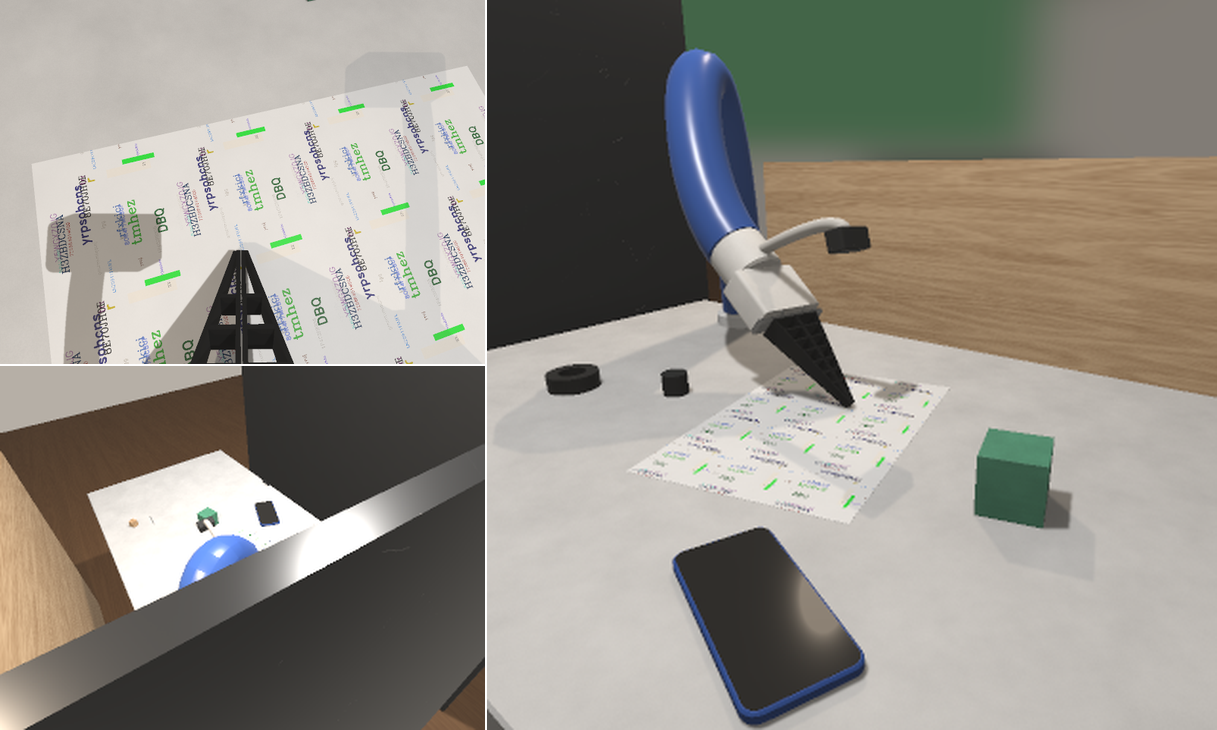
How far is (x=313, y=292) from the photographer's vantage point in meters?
0.15

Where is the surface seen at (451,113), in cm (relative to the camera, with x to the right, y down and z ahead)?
(14.2, -4.7, 19.5)

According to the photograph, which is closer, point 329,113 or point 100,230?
point 100,230

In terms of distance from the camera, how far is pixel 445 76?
203 mm

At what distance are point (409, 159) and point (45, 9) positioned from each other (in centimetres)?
26.3

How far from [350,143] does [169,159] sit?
4.49 inches

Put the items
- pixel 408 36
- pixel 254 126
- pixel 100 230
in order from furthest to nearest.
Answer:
1. pixel 408 36
2. pixel 254 126
3. pixel 100 230

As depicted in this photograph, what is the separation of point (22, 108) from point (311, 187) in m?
0.18

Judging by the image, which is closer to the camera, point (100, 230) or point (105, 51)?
point (100, 230)

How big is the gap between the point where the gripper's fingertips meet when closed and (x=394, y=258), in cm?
8.9

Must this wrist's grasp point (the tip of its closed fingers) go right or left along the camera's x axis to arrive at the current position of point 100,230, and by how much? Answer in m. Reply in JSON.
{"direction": "left", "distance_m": 0.077}

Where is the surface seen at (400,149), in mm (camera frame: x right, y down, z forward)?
(102, -21, 184)

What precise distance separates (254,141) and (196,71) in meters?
0.06

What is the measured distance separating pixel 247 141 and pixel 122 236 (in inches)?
3.57

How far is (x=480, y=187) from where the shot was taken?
0.18m

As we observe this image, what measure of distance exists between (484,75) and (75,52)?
28.5 cm

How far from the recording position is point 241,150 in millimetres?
176

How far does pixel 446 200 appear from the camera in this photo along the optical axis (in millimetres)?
176

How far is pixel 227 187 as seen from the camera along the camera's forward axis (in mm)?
169

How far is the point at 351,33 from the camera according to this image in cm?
20.8

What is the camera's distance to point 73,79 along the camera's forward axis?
0.597 ft

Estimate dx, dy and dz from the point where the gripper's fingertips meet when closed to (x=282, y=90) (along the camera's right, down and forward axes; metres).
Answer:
(0.027, -0.101, 0.037)

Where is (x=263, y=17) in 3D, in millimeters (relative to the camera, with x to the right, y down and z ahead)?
(16, -119, 207)

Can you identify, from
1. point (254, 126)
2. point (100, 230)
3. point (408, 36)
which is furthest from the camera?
point (408, 36)

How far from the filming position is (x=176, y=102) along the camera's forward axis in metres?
0.18
